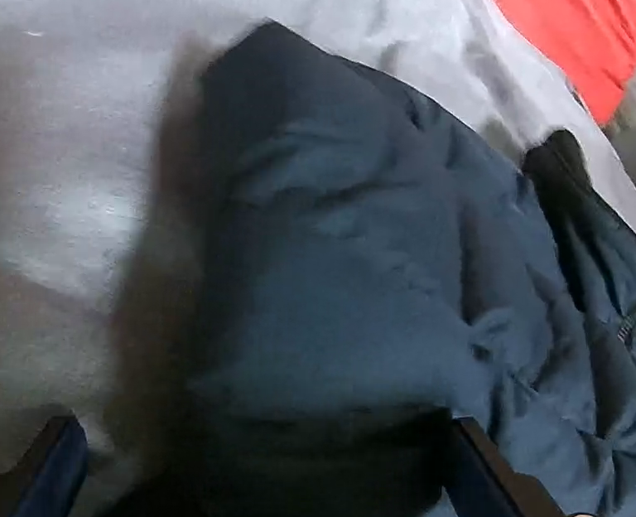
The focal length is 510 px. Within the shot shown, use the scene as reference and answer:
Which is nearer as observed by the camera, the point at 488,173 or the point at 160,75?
the point at 160,75

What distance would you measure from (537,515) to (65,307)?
117mm

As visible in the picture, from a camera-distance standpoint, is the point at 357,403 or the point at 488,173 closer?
the point at 357,403

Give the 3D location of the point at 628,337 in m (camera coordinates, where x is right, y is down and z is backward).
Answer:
(0.182, 0.042, -0.253)

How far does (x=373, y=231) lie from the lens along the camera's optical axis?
0.127m

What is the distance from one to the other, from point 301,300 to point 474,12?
414 mm

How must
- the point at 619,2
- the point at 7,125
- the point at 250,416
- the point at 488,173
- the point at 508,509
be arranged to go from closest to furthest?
the point at 508,509
the point at 250,416
the point at 7,125
the point at 488,173
the point at 619,2

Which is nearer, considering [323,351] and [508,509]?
[508,509]

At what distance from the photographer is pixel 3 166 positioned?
123 mm

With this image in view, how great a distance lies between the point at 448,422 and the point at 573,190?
201 millimetres

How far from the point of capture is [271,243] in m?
0.116

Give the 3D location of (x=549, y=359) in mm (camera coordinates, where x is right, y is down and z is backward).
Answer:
(83, 35, -166)

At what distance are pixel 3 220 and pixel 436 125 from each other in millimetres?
173

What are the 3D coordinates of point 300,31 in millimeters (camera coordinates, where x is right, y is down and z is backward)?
(-7, -124, -259)

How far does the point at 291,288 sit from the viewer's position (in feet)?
0.363

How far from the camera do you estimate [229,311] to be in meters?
0.107

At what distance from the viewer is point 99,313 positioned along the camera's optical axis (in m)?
0.124

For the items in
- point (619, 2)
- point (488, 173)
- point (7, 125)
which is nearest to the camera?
point (7, 125)

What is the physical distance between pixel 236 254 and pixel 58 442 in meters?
0.057

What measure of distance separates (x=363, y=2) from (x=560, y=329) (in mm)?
247

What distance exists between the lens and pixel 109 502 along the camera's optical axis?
0.345ft

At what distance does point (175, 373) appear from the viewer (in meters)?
0.131

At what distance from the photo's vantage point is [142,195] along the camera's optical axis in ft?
0.485
